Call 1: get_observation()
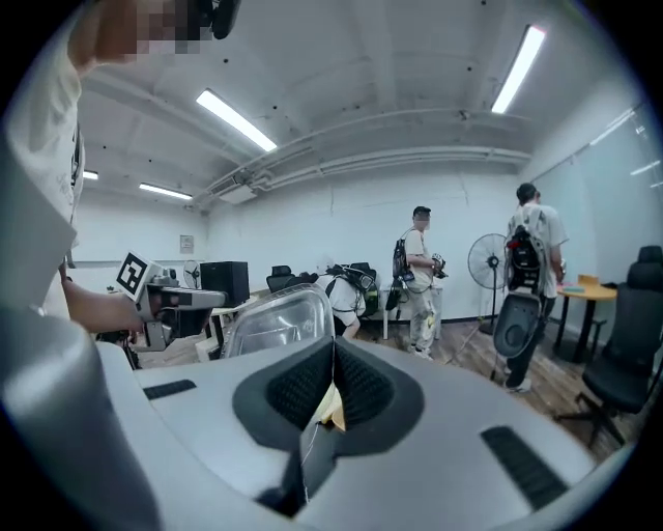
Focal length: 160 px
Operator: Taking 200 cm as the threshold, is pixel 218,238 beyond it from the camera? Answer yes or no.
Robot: yes
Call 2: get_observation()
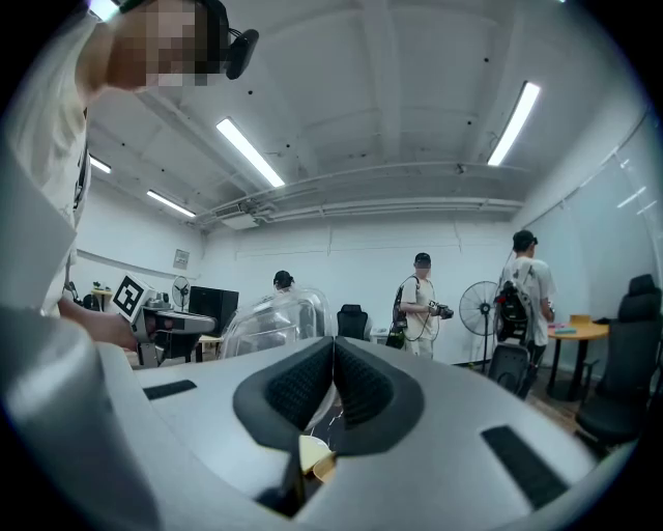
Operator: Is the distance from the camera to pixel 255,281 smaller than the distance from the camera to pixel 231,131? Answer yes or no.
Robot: no
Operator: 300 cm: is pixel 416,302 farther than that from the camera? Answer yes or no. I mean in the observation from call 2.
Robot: no
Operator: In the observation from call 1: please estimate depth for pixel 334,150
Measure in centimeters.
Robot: about 272 cm
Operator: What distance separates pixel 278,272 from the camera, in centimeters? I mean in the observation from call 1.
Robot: about 253 cm
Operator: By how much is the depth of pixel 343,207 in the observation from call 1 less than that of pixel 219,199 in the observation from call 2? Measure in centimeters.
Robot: 48 cm
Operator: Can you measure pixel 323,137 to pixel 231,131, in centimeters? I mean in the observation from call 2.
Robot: about 155 cm
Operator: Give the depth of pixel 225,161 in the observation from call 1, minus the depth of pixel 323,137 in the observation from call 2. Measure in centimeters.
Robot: 40 cm
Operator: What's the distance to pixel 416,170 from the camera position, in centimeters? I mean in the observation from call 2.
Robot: about 231 cm
